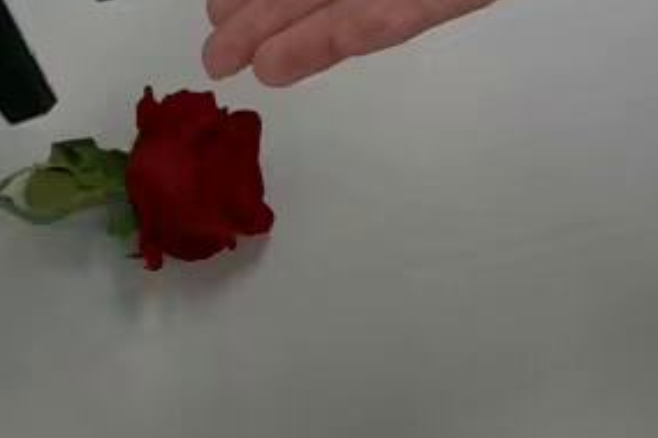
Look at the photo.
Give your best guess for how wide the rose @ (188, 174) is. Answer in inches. Close to 2.6 inches.
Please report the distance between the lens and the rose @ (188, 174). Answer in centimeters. It's 42.2 centimeters away.
